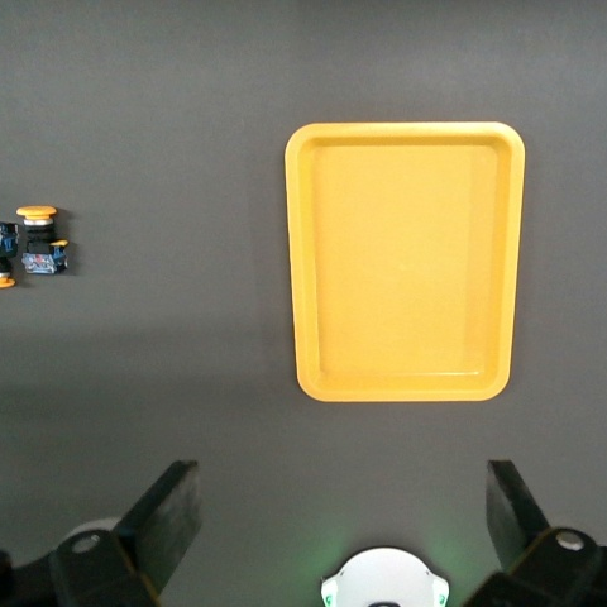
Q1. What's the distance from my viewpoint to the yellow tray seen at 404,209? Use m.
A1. roughly 0.581 m

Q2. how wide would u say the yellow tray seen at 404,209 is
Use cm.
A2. roughly 26.4 cm

